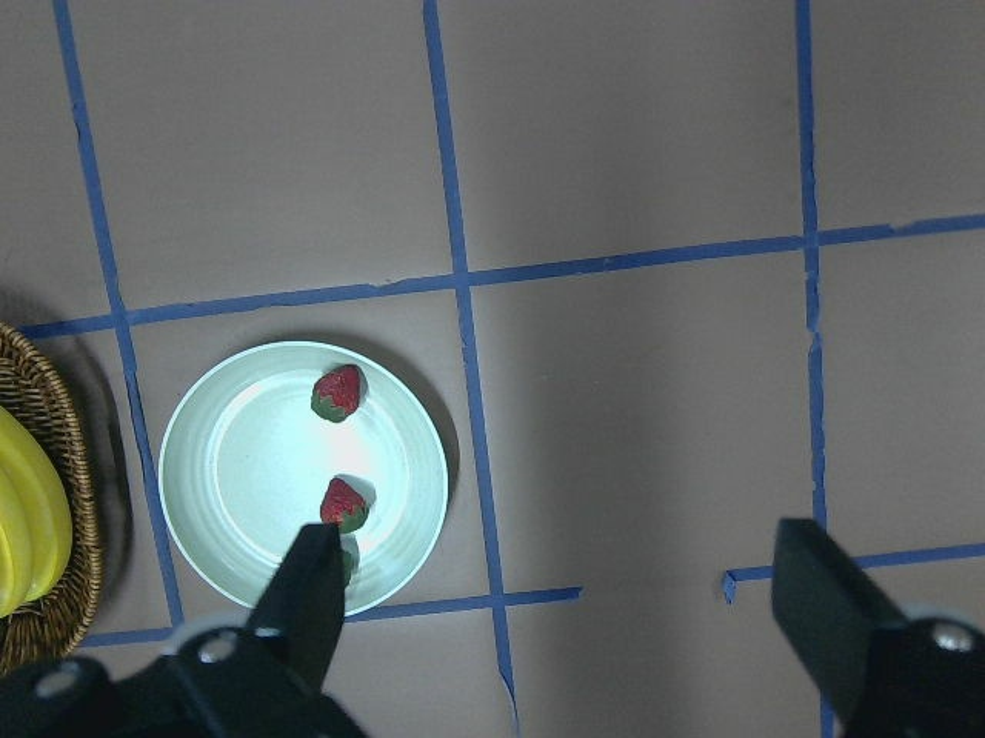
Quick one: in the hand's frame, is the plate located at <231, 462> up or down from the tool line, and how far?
Go 3.9 inches down.
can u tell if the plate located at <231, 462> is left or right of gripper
Should be left.
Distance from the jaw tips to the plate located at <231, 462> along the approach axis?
Estimated 12.9 inches.
